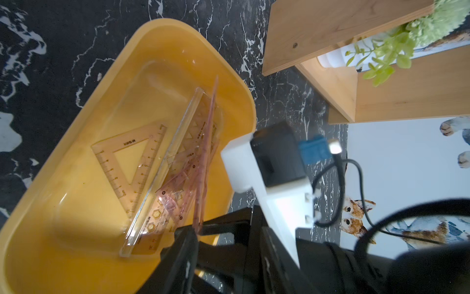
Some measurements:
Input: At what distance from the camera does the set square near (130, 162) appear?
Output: 18.5 cm
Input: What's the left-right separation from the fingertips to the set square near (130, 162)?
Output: left 11.2 cm
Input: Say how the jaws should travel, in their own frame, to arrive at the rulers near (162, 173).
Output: left 8.3 cm, then down 3.6 cm, then forward 10.6 cm
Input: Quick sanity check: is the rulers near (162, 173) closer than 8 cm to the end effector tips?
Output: nope
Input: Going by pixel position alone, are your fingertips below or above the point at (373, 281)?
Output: above
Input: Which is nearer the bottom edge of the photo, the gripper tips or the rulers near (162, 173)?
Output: the gripper tips
